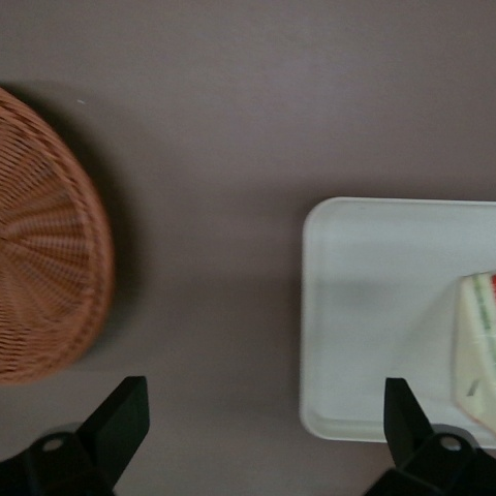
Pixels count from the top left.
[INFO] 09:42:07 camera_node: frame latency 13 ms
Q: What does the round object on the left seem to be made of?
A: It seems to be made of woven wicker or a similar material.
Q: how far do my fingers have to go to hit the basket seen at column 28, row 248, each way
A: 25.1 cm left, 1.9 cm up, 23.3 cm forward.
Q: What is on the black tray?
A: The tray is white; a pale item with green and red markings is on it.
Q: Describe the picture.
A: A brown woven basket and a white tray holding a pale item with colored markings sit on a grayish surface, with two black gripper fingers at the bottom.
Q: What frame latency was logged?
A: 13 ms
